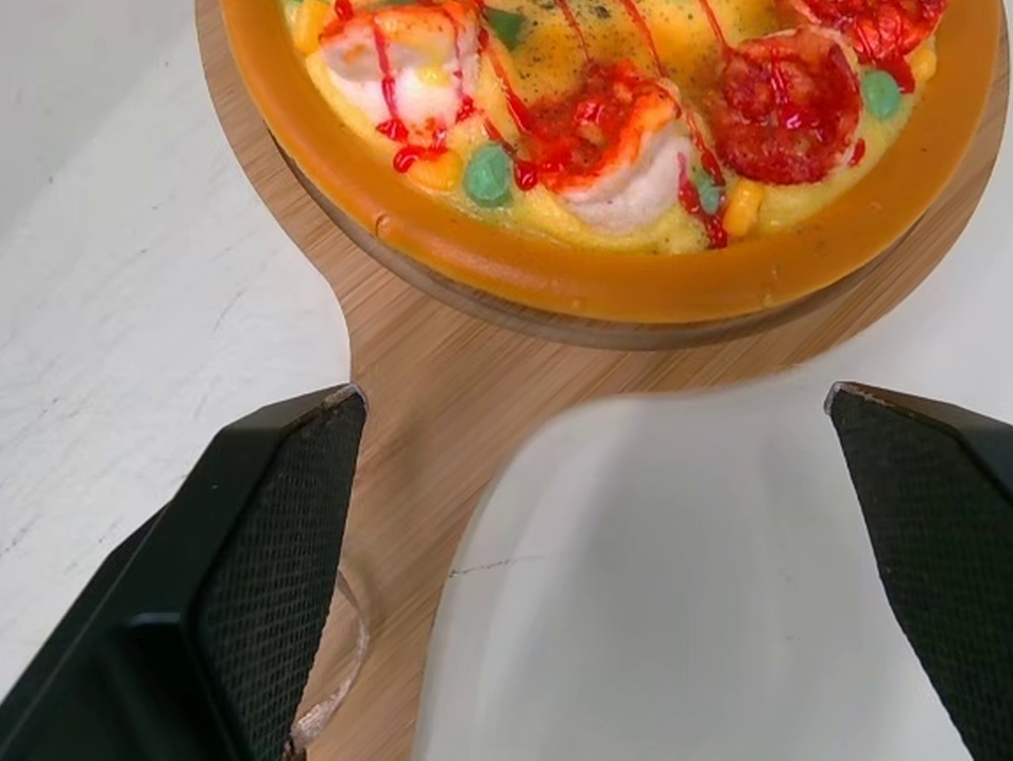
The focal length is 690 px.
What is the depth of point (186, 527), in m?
0.062
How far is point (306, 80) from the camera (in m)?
0.139
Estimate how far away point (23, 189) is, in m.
0.156
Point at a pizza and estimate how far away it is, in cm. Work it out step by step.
Pixel: (611, 82)
Edges: (315, 83), (927, 83)
Span in pixels = 927 - 315 = 612 px
Actual span ≈ 13.0 cm
Distance from the camera = focal length * actual span / span in pixels = 690 * 13.0 / 612 = 14.7 cm
